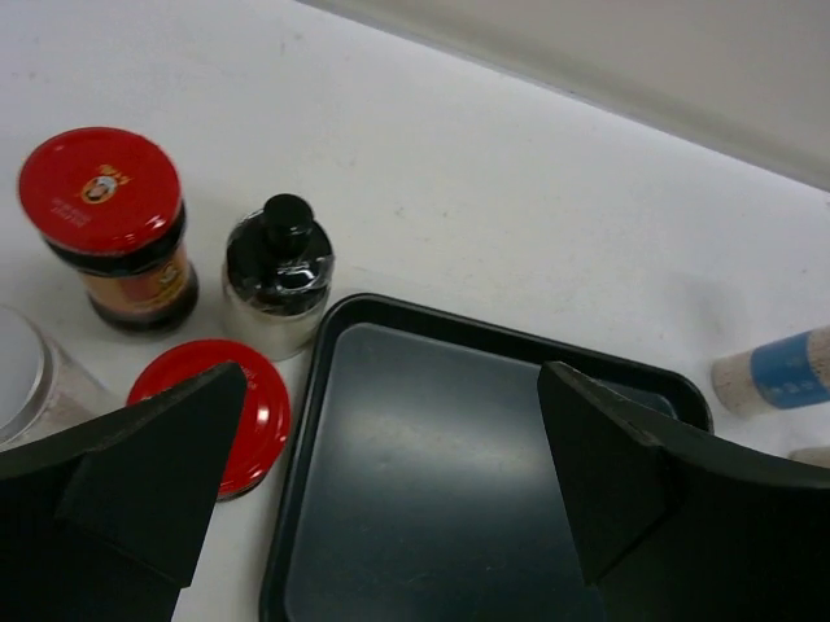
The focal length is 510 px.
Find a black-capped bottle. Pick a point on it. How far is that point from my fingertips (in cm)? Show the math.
Where the fingertips would meet: pixel (389, 374), depth ~ 14.9 cm
Black-capped bottle: pixel (278, 268), depth ~ 26.0 cm
Forward = object depth - fingertip depth = 26.0 - 14.9 = 11.1 cm
Right of the fingertips ~ -6.1 cm
Down from the fingertips ~ -4.2 cm
Straight-line distance = sqrt(forward**2 + right**2 + down**2) = sqrt(11.1**2 + (-6.1)**2 + (-4.2)**2) = 13.3 cm
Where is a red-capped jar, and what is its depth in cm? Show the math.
Position in the image: (99, 191)
Opposite edges: (68, 263), (179, 187)
Span in pixels = sqrt((179 - 68)**2 + (263 - 187)**2) = 135 px
Actual span ~ 6.1 cm
Depth = focal length * actual span / span in pixels = 510 * 6.1 / 135 = 23.0 cm
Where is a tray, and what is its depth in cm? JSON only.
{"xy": [422, 511], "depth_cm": 35.3}
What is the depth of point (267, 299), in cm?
26.6
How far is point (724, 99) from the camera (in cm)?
56.9
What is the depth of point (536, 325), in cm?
43.7
